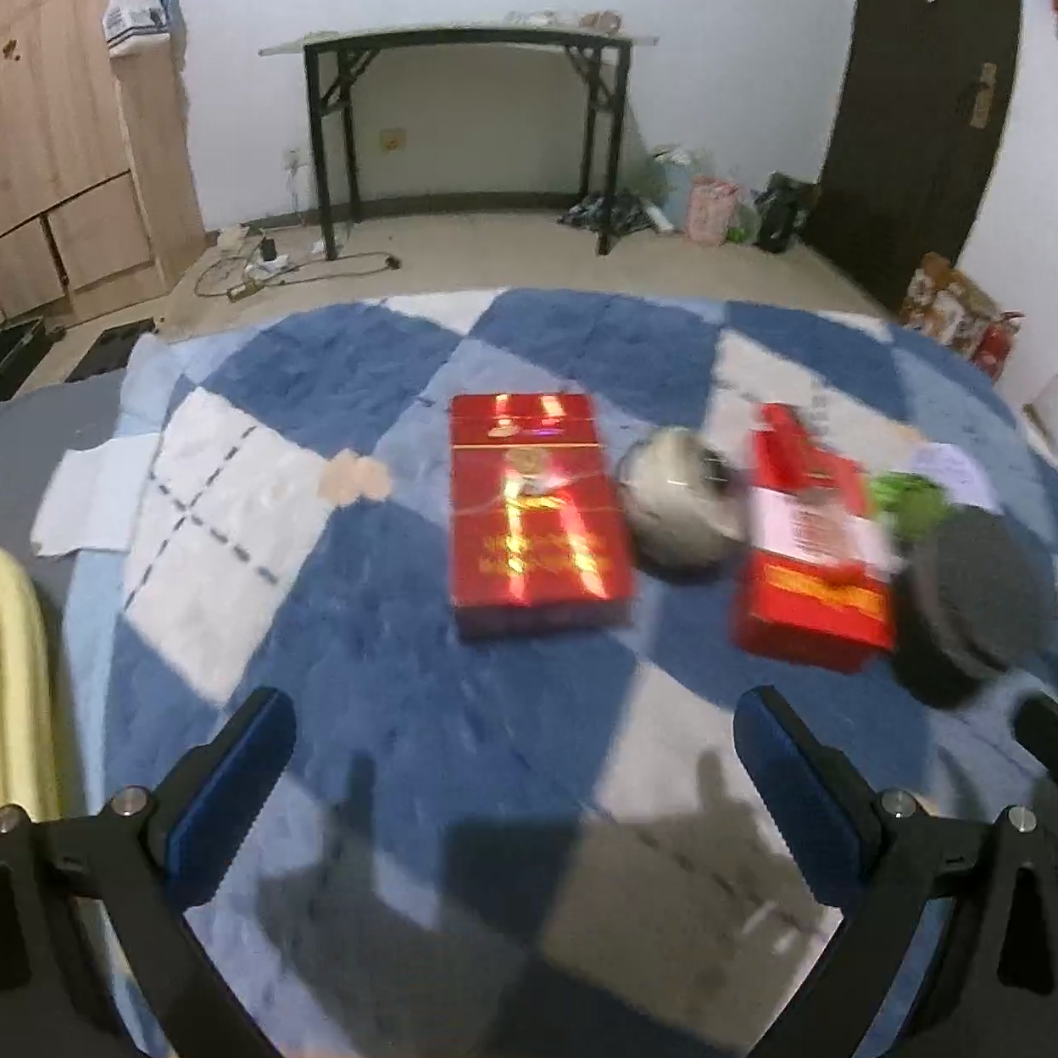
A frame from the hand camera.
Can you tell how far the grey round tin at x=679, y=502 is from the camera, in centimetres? The grey round tin at x=679, y=502 sits about 15.9 cm away.
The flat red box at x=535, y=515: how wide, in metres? Around 0.056 m across.
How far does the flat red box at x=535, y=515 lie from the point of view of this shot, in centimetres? 16.6 cm.
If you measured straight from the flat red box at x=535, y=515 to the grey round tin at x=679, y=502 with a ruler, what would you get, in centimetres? 4.6 cm
